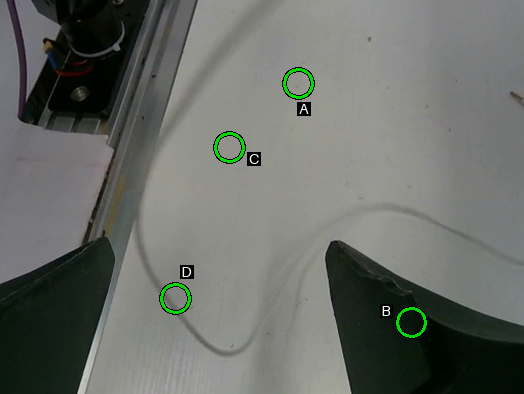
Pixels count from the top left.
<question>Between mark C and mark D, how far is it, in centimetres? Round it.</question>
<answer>15</answer>
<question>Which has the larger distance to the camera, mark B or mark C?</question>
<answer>mark C</answer>
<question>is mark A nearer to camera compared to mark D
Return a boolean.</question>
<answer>False</answer>
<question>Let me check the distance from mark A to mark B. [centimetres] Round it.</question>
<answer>38</answer>
